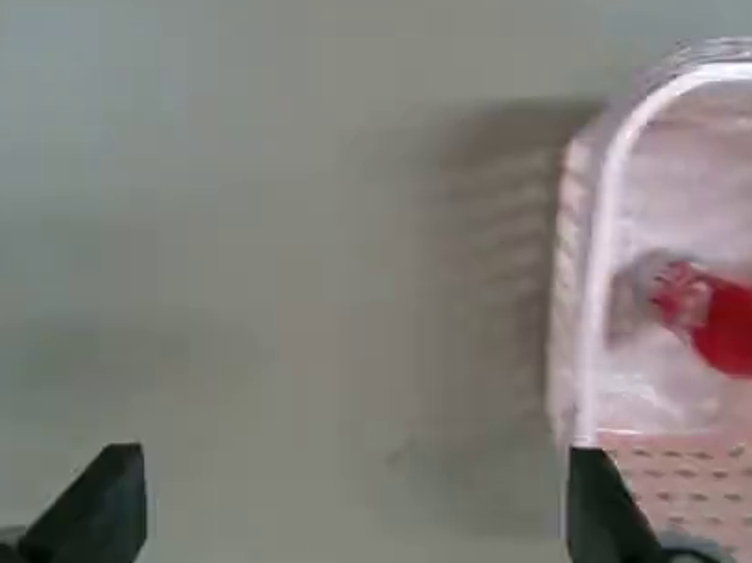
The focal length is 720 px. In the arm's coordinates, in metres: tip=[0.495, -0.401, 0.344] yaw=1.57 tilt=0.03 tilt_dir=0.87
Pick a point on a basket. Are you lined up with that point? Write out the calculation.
Basket: pixel (581, 305)
Where the gripper would land: (383, 225)
Gap right in the picture: about 0.096 m
Gap up in the picture: about -0.016 m
Picture right, in the arm's axes = (cos(yaw), sin(yaw)) = (cos(1.57), sin(1.57)) = (0.001, 1.000)
Picture up, in the arm's axes = (-sin(yaw), cos(yaw)) = (-1.000, 0.001)
Move = gap right * picture right + gap up * picture up = 0.096 * (0.001, 1.000) + (-0.016) * (-1.000, 0.001) = (0.016, 0.096) m
Target = tip + move = (0.495, -0.401) + (0.016, 0.096) = (0.511, -0.305) m
Distance to move = sqrt(0.016^2 + 0.096^2) = 0.097 m
Lined up (within 0.02 m)? 0.097 >= 0.02, so no
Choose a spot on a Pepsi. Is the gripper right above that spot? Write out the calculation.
Pepsi: pixel (739, 333)
Where the gripper would land: (383, 225)
Gap right in the picture: about 0.186 m
Gap up in the picture: about -0.038 m
Picture right, in the arm's axes = (cos(yaw), sin(yaw)) = (cos(1.57), sin(1.57)) = (0.001, 1.000)
Picture up, in the arm's axes = (-sin(yaw), cos(yaw)) = (-1.000, 0.001)
Move = gap right * picture right + gap up * picture up = 0.186 * (0.001, 1.000) + (-0.038) * (-1.000, 0.001) = (0.038, 0.186) m
Target = tip + move = (0.495, -0.401) + (0.038, 0.186) = (0.533, -0.215) m
Distance to move = sqrt(0.038^2 + 0.186^2) = 0.190 m
Lined up (within 0.02 m)? 0.190 >= 0.02, so no
